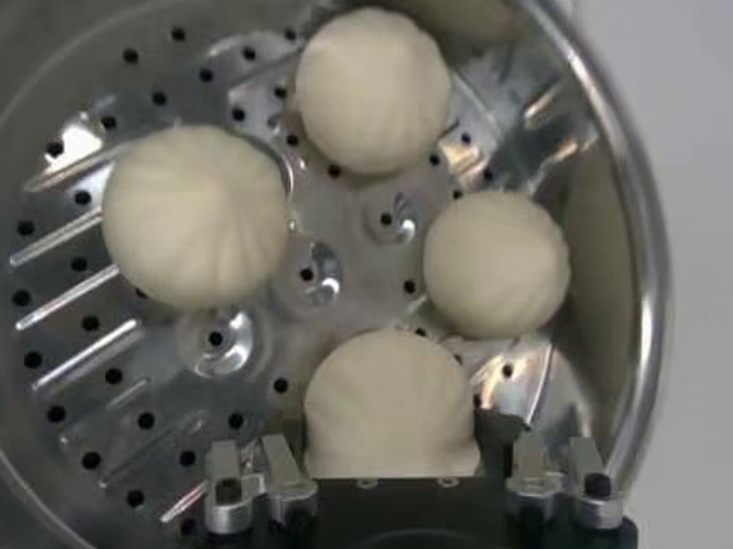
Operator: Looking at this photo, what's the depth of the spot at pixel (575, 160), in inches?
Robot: 10.7
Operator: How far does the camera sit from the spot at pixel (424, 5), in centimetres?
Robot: 28.0
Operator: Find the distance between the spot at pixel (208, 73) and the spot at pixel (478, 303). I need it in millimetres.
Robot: 166
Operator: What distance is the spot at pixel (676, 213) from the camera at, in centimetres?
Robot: 44.5
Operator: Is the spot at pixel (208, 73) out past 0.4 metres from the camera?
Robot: no
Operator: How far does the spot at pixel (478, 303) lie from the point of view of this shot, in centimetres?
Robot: 25.2
